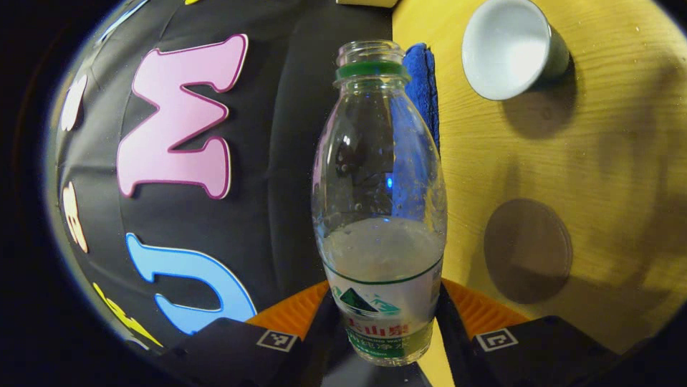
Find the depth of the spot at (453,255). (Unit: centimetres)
Roughly 27.3 centimetres from the viewpoint.
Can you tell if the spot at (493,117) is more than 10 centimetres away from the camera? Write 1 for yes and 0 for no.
1
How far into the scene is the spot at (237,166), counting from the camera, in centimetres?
Its depth is about 41.1 centimetres.
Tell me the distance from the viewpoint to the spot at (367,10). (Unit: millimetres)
422 millimetres or so.
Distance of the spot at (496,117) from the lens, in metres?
It's about 0.176 metres away.
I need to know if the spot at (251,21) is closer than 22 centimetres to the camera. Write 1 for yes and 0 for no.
0
